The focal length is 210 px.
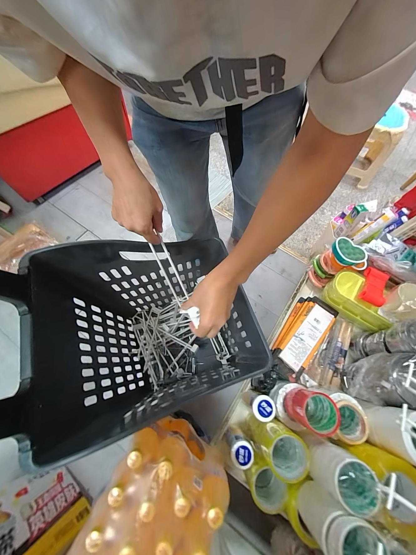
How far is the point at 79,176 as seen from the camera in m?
1.270

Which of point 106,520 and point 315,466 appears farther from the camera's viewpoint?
point 315,466

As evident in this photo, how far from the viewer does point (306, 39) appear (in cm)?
14.8

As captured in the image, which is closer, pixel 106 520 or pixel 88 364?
pixel 106 520

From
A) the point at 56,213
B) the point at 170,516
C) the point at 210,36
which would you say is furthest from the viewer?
the point at 56,213

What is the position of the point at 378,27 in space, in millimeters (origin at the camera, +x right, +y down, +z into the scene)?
(114, -166, 138)

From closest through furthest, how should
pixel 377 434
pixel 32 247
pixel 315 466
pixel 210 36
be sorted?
pixel 210 36
pixel 315 466
pixel 377 434
pixel 32 247

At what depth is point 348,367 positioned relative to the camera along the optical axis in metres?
0.738

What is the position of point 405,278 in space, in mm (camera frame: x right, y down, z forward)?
(689, 5, 725)

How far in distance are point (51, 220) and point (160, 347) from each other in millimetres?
949

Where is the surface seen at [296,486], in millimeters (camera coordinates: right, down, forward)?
(212, 504, 500)

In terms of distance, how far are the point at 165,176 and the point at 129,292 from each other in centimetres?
38.7

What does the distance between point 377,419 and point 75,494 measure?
3.106 feet

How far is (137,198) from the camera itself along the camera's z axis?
0.329 meters

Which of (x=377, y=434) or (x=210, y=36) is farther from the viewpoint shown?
(x=377, y=434)

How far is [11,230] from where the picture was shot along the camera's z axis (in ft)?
3.360

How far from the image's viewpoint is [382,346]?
0.689 m

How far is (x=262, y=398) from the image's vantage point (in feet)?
1.954

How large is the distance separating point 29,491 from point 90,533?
43.4cm

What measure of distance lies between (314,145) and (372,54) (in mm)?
86

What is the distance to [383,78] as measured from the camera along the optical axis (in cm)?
16.1

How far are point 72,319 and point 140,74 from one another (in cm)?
48.8

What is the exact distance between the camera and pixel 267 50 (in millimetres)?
155
